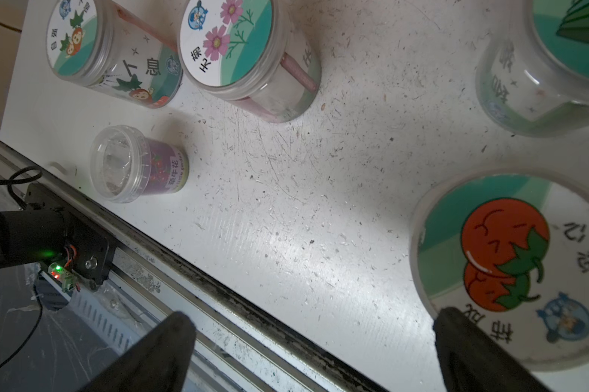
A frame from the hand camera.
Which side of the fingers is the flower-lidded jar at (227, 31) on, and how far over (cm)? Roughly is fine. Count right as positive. -6
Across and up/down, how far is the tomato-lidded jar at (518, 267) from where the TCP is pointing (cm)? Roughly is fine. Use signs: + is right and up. (9, 1)
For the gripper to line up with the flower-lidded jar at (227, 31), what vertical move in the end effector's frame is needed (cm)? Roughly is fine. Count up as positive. 10
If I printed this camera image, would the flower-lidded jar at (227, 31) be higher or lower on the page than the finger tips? higher
